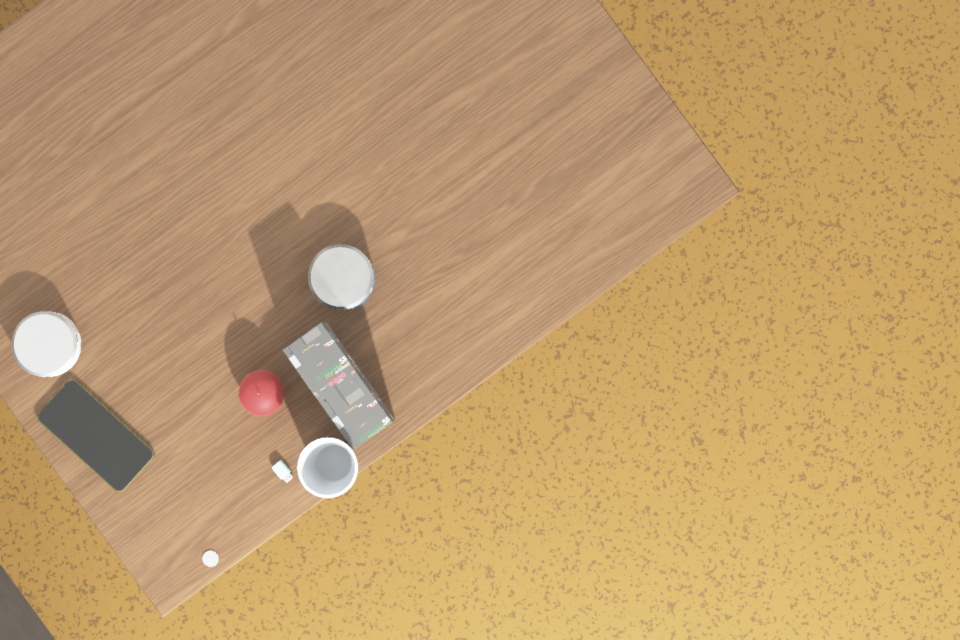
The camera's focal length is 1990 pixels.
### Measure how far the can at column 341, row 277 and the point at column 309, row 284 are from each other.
approx 0.04 metres

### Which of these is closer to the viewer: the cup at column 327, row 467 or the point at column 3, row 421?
The cup at column 327, row 467, by the look of it.

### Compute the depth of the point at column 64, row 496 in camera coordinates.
3.23 metres from the camera.

